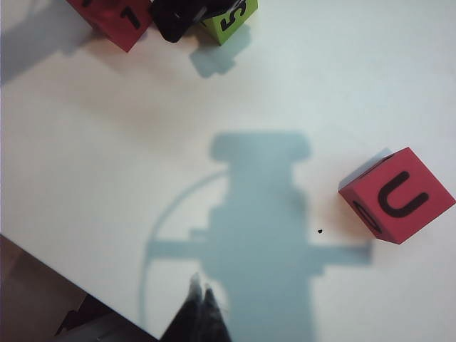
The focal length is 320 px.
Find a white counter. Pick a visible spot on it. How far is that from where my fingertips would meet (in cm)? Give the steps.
Where the fingertips would meet: pixel (201, 296), depth ≈ 9.6 cm
White counter: pixel (127, 142), depth ≈ 31.3 cm
Forward = object depth - fingertip depth = 31.3 - 9.6 = 21.7 cm
Right of the fingertips ≈ -9.2 cm
Down from the fingertips ≈ -6.4 cm
Straight-line distance = sqrt(forward^2 + right^2 + down^2) = sqrt(21.7^2 + (-9.2)^2 + (-6.4)^2) = 24.4 cm
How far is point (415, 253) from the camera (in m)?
0.271
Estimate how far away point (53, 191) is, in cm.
31.6
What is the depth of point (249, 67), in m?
0.309
